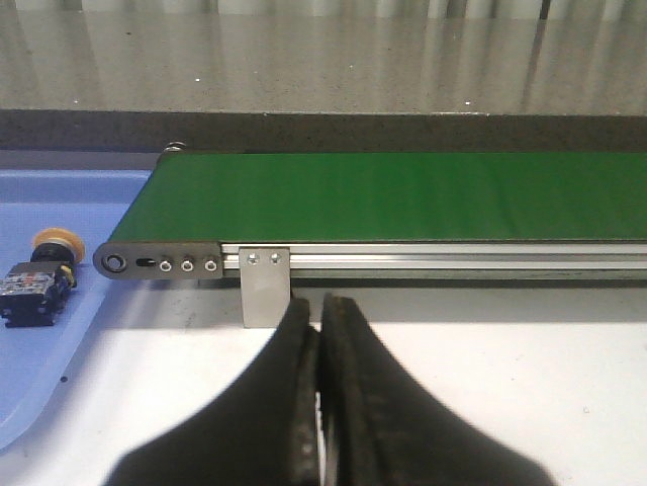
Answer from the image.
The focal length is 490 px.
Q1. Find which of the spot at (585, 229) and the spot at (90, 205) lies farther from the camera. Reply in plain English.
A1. Of the spot at (585, 229) and the spot at (90, 205), the more distant from the viewpoint is the spot at (90, 205).

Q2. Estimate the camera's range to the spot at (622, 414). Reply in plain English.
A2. In camera coordinates, the spot at (622, 414) has a depth of 12 inches.

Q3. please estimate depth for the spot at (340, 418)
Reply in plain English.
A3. The depth of the spot at (340, 418) is 3 inches.

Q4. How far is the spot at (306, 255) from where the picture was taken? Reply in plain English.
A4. The spot at (306, 255) has a depth from the camera of 13 inches.

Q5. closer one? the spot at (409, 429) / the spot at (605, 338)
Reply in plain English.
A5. Of the spot at (409, 429) and the spot at (605, 338), nearest the camera position is the spot at (409, 429).

